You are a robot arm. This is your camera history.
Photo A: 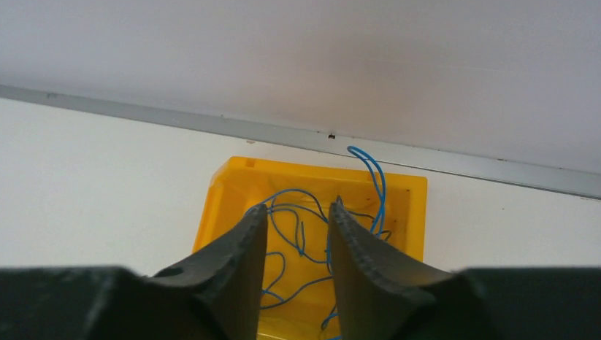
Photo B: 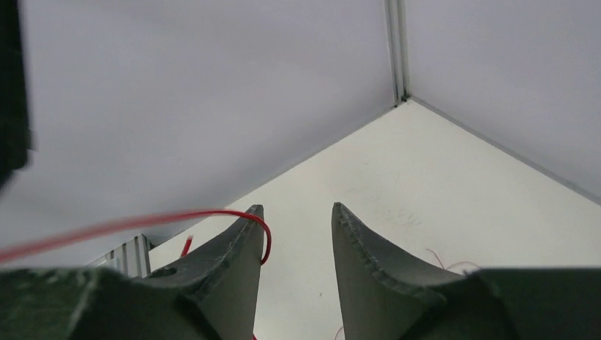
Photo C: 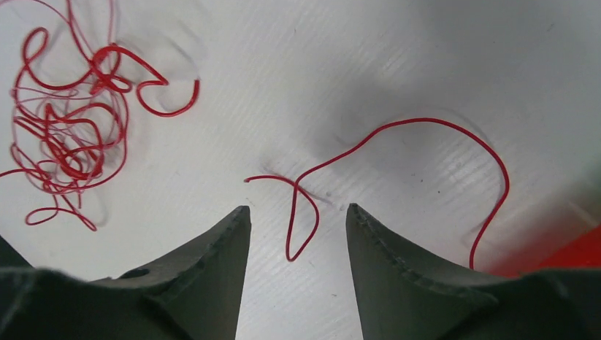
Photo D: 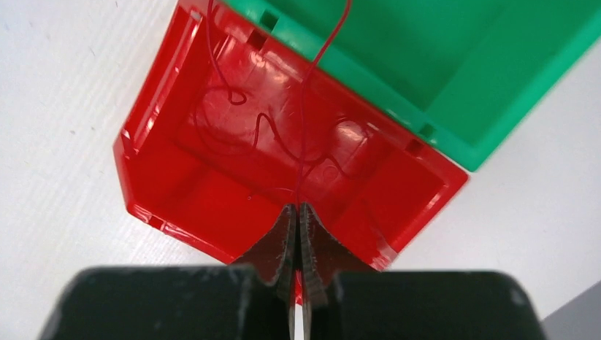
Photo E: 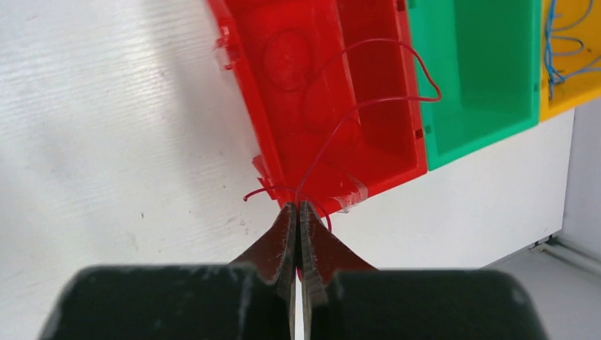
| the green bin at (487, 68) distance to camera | 29.6 centimetres |
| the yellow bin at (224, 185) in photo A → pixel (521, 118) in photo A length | 23.9 centimetres |
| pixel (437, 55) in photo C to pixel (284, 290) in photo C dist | 18.3 centimetres |
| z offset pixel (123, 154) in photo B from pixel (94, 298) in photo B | 55.8 centimetres |
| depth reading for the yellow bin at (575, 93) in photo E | 29.0 centimetres |
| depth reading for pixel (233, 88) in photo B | 61.5 centimetres |
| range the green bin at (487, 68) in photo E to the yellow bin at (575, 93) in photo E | 8.2 centimetres |
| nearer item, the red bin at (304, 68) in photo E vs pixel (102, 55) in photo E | pixel (102, 55) in photo E |
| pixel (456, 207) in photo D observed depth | 25.2 centimetres |
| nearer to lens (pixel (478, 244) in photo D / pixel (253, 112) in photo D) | pixel (253, 112) in photo D |
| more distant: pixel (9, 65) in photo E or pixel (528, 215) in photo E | pixel (528, 215) in photo E |
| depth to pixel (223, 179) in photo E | 27.9 centimetres |
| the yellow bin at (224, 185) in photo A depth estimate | 27.1 centimetres |
